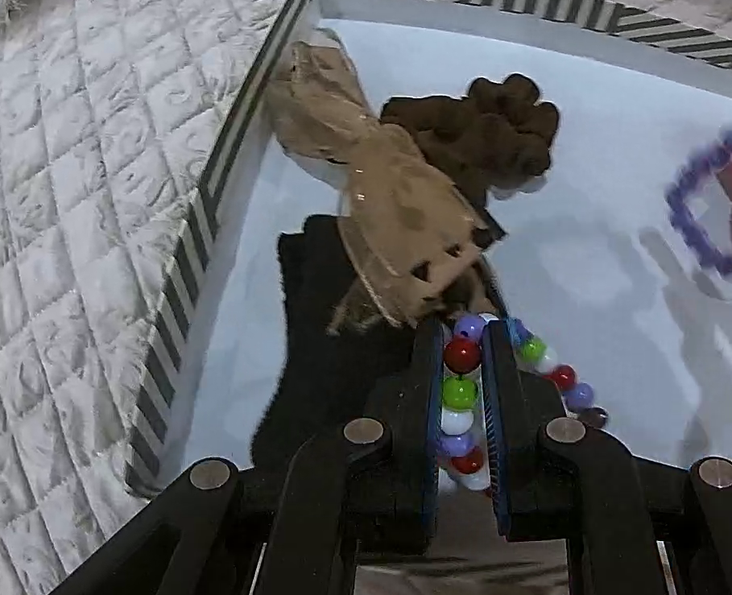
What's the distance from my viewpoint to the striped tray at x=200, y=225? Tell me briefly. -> I'd estimate 15.7 cm.
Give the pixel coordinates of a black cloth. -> x=320, y=321
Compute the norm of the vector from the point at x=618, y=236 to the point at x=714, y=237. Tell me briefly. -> They're about 4.8 cm apart.
